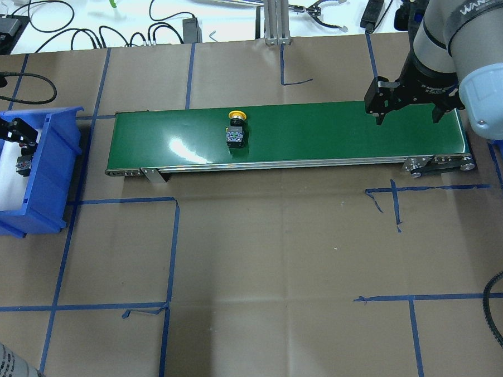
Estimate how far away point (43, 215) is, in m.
0.81
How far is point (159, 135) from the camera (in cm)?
89.1
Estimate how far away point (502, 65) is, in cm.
32.4
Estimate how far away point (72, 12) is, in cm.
129.2
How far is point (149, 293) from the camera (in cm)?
80.5
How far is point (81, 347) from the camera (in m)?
0.77
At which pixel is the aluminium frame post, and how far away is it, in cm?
(277, 33), 103.8 cm
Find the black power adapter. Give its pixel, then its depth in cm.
(192, 32), 120.9 cm
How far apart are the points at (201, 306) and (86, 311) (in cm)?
23.7
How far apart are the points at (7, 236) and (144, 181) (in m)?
0.32
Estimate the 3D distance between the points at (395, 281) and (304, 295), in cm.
18.7
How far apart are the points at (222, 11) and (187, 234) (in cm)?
78.0
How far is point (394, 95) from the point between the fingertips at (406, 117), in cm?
8.5
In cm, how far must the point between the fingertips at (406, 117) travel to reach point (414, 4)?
18.3
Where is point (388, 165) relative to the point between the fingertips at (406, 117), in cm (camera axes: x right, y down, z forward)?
4.4, 5.7, 25.0
